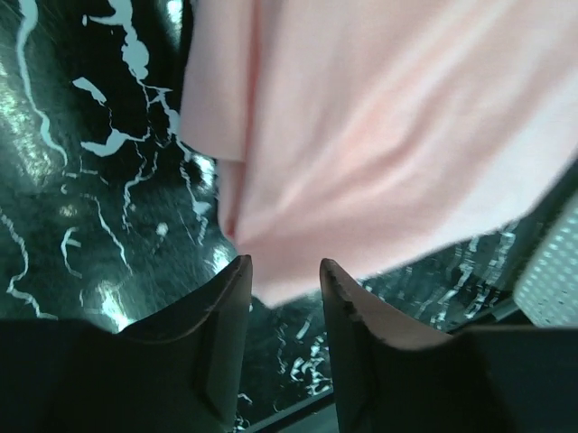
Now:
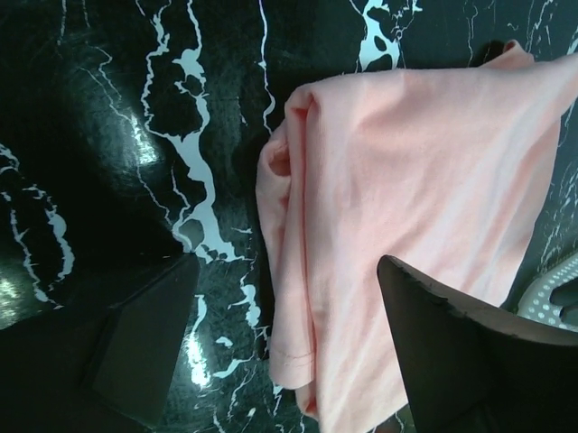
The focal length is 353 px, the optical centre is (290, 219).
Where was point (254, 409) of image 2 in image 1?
[165, 225]
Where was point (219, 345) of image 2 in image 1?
[82, 92]
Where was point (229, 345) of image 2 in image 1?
[101, 99]
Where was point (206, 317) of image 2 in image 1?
[40, 25]
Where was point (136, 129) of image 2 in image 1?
out of view
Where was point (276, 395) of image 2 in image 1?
[199, 215]
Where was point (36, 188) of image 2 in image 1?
out of view
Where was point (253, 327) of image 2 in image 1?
[139, 80]
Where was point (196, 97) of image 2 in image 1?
out of view
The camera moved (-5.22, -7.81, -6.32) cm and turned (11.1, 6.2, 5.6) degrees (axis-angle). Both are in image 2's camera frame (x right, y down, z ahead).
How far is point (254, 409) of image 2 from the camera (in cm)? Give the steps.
Match in image 1: (165, 225)
Lens distortion: small
Without the rotation = (165, 225) rotated by (-11.1, -6.2, -5.6) degrees = (121, 312)
Shift in x = 121 - 254 = -133 px
Pixels from centre = 121 - 290 = -169 px
Depth = (focal length * move right - pixels from centre * move ahead) / shift = (353 * (-5.22) - (-169) * (-6.32)) / (-133) = (-1842.66 - 1068.08) / (-133) = -2910.74 / (-133) = 21.9 cm
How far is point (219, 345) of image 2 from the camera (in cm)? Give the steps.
Match in image 1: (82, 92)
Lens distortion: small
Without the rotation = (82, 92) rotated by (-11.1, -6.2, -5.6) degrees = (29, 182)
Shift in x = 29 - 219 = -190 px
Pixels from centre = 29 - 290 = -261 px
Depth = (focal length * move right - pixels from centre * move ahead) / shift = (353 * (-5.22) - (-261) * (-6.32)) / (-190) = (-1842.66 - 1649.52) / (-190) = -3492.18 / (-190) = 18.4 cm
